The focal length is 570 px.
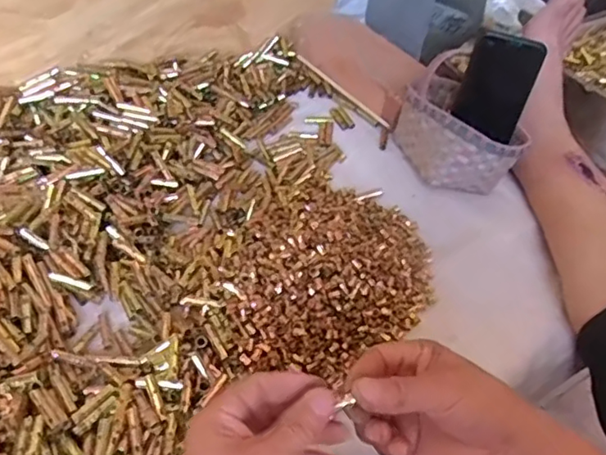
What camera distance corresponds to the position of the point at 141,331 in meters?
0.545

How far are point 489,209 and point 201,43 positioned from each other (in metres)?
0.444

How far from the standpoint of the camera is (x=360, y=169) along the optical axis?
2.346 ft

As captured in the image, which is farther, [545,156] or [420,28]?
[420,28]

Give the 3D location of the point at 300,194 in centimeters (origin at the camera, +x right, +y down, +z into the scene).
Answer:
(-0.3, -3.9, 66.7)

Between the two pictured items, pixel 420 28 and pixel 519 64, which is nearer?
pixel 519 64

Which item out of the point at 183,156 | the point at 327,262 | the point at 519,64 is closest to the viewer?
the point at 327,262

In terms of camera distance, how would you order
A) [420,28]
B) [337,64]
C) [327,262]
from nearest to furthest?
[327,262]
[337,64]
[420,28]

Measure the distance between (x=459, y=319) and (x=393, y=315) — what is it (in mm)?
70

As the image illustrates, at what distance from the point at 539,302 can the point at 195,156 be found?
0.412 metres

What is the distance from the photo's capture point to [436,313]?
57.9 cm

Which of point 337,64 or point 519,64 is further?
point 337,64

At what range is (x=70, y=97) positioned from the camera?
26.79 inches

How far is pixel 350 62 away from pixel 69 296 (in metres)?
0.473

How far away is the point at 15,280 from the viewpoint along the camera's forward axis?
542mm

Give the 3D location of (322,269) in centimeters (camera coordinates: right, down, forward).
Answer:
(1.9, 4.1, 55.3)

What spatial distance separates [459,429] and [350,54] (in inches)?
22.26

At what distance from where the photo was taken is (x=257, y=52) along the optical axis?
0.840 m

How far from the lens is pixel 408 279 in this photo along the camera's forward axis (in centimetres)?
58.8

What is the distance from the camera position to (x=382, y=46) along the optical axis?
2.757ft

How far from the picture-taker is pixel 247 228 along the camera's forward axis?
0.605 meters

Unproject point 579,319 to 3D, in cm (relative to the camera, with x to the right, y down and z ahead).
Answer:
(27.2, 9.1, 56.4)

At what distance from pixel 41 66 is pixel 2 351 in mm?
364
